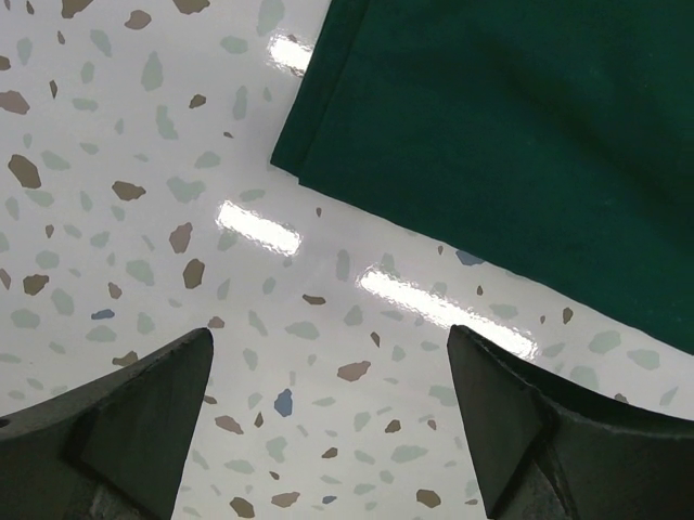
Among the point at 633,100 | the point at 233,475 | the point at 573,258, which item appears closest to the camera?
the point at 633,100

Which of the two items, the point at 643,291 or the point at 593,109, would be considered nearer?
the point at 593,109

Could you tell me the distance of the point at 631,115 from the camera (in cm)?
20.2

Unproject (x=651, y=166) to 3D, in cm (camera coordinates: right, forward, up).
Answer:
(15.0, 21.1, 4.9)

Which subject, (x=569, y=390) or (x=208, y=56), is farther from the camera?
(x=208, y=56)

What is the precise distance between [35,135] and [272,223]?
0.143 metres

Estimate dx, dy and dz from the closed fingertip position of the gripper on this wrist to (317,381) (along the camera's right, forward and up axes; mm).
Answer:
(-16, 124, -52)

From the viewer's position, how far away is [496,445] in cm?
10.4

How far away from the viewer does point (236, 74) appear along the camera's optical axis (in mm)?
220

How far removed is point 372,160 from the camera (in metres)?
0.227

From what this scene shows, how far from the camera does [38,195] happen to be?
0.812 ft

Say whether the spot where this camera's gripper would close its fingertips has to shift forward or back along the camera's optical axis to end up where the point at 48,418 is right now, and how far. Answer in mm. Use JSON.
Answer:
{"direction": "back", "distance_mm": 71}

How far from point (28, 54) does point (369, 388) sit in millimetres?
270

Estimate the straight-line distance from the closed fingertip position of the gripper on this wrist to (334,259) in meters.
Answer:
0.102

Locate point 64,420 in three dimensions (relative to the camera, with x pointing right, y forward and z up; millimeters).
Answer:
(-52, 75, -28)

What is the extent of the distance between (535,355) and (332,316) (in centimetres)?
12.5

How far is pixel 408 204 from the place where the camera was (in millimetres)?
233

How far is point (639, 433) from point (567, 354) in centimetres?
22.0

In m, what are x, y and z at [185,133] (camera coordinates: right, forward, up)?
(-0.093, 0.231, 0.071)

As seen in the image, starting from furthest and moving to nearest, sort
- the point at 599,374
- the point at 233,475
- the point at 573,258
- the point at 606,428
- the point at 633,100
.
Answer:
1. the point at 233,475
2. the point at 599,374
3. the point at 573,258
4. the point at 633,100
5. the point at 606,428

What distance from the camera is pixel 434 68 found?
0.693ft

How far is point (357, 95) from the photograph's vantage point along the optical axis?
0.712 feet

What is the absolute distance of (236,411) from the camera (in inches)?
11.16

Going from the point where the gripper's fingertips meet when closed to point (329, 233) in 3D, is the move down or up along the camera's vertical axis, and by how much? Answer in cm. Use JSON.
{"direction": "up", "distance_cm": 4.2}

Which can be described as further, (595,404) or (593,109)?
(593,109)

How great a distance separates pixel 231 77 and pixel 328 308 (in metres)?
0.139

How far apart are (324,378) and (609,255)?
183 millimetres
